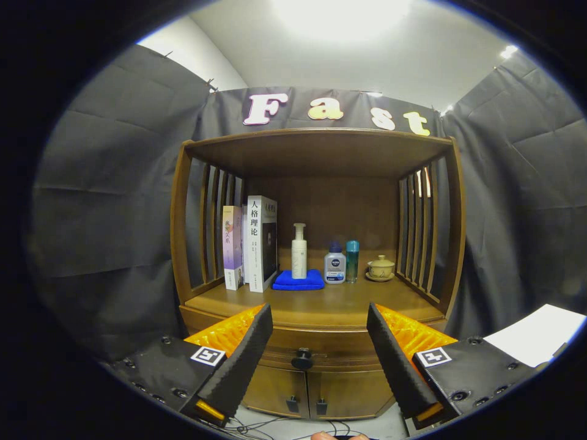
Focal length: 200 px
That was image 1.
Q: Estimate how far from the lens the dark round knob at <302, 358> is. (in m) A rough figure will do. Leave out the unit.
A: 0.25
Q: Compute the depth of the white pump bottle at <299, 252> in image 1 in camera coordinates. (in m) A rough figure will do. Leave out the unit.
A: 0.54
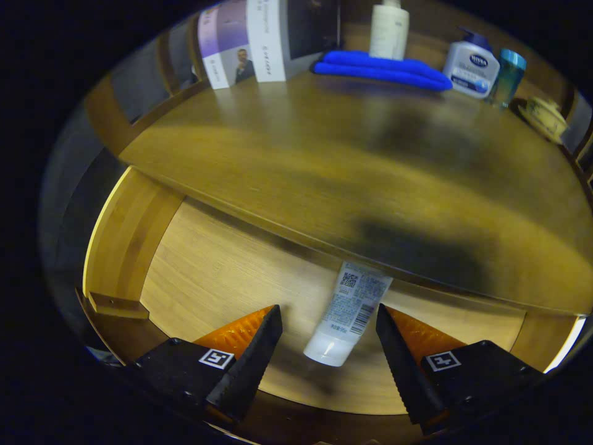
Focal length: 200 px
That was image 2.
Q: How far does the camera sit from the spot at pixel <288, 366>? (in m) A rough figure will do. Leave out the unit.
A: 0.14
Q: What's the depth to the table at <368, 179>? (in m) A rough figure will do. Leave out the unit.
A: 0.08
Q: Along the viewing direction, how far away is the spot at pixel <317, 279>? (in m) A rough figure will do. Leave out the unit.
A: 0.18
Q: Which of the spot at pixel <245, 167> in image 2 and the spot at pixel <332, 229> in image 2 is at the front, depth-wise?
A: spot at pixel <332, 229> in image 2
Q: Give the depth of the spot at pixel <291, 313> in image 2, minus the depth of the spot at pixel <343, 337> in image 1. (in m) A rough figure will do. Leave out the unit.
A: -0.10
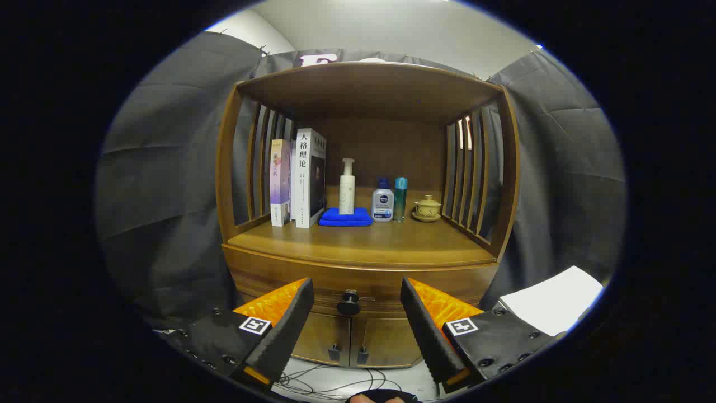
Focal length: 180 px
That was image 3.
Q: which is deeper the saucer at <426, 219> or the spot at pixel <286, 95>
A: saucer at <426, 219>
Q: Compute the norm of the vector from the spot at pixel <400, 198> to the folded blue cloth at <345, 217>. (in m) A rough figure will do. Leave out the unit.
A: 0.16
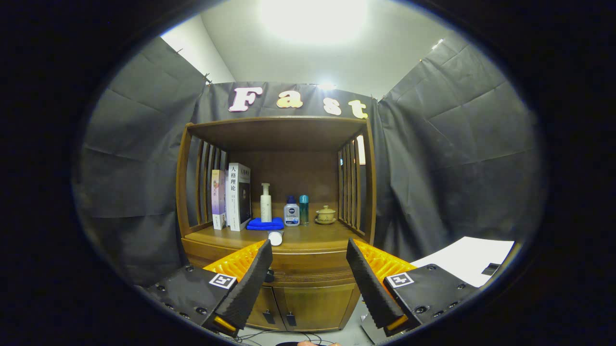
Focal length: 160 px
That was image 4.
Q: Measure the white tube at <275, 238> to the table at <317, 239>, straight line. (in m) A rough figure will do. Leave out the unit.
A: 0.13
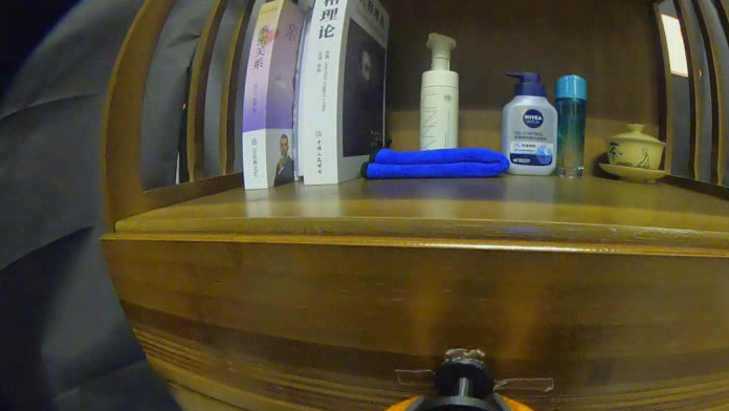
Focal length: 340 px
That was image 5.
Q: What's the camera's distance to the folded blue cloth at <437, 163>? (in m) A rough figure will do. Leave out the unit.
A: 0.31
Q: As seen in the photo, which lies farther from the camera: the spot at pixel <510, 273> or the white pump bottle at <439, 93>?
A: white pump bottle at <439, 93>
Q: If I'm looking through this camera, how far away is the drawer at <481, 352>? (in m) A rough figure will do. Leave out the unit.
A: 0.13
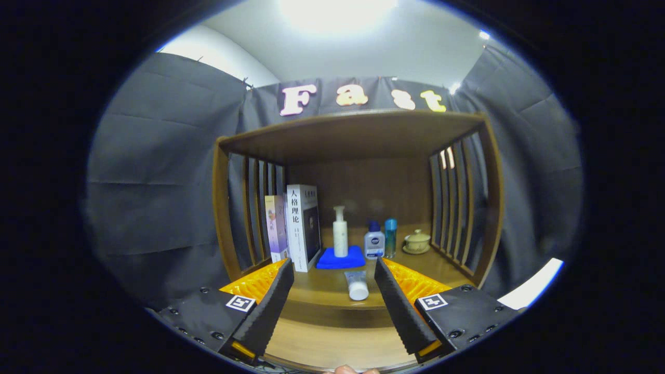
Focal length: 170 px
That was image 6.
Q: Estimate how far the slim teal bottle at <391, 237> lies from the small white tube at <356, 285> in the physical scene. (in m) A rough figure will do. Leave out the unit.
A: 0.23
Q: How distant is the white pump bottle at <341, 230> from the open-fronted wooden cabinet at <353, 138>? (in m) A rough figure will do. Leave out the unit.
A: 0.29
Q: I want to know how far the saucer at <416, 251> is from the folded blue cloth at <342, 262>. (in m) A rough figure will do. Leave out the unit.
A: 0.23
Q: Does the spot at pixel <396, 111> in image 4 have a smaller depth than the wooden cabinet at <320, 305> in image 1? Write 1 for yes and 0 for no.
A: 0
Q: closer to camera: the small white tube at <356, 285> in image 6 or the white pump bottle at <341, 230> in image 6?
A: small white tube
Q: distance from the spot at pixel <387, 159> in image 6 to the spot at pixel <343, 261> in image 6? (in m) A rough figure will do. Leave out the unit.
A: 0.41
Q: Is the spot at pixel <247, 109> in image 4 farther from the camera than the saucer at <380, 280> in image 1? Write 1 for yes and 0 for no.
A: 1
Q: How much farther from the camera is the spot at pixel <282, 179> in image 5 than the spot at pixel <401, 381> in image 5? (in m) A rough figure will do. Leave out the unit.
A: 0.20
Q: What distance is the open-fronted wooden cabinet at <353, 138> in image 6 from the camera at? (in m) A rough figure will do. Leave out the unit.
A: 0.37
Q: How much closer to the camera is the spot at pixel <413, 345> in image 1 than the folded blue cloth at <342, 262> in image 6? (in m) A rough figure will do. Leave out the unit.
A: 0.36
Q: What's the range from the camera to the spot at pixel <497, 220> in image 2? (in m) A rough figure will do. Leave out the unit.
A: 0.06
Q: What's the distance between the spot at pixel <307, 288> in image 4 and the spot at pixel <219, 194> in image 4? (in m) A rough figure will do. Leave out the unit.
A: 0.43
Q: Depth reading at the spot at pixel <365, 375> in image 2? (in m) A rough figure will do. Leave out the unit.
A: 0.13
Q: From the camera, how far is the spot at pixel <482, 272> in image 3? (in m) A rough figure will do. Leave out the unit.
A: 0.25
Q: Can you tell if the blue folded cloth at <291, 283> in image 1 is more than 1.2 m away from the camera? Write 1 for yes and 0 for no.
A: 0
